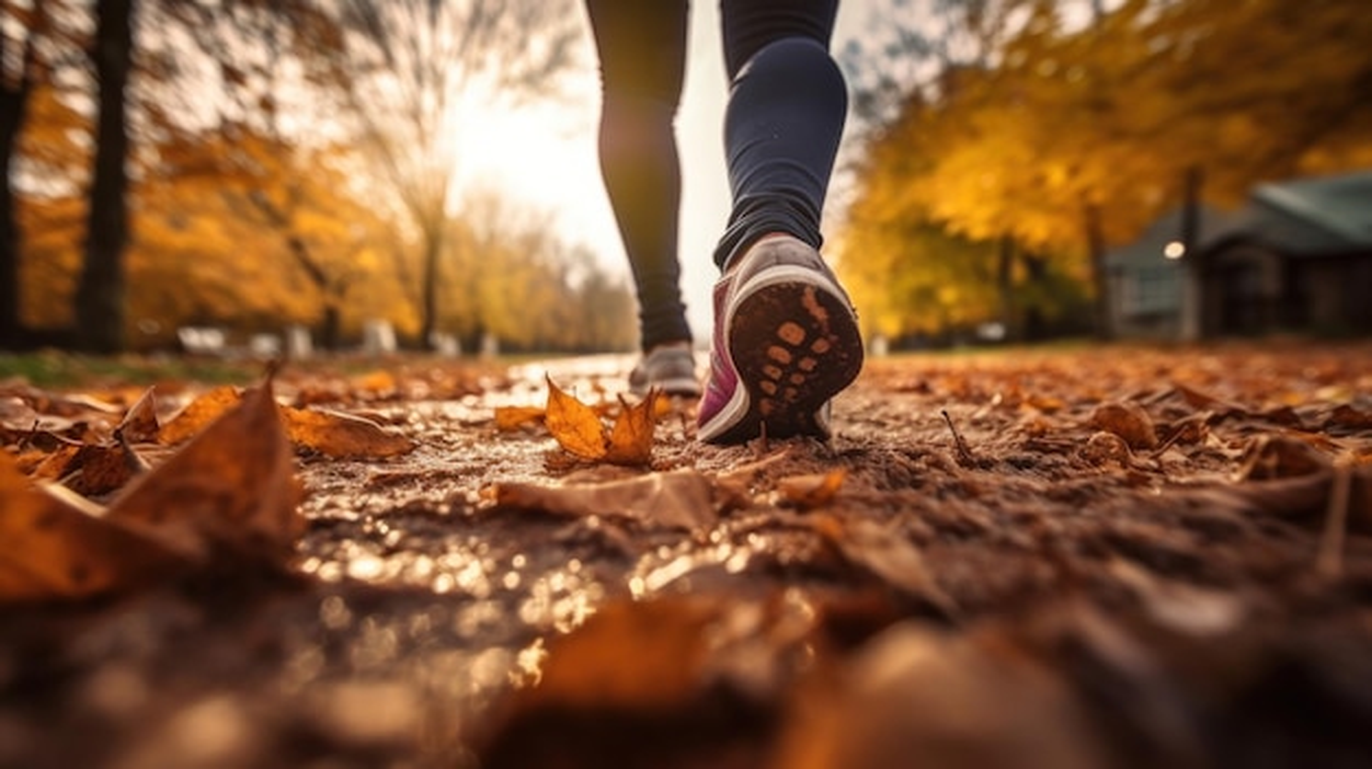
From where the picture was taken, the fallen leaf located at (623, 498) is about 59.3 cm away.
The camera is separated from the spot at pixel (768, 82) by 76.4 cm.
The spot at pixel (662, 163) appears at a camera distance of 94.6 cm.
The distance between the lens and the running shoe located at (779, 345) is 67.1 cm.
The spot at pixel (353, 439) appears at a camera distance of 70.6 cm.
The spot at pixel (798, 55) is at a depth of 76.8 cm.
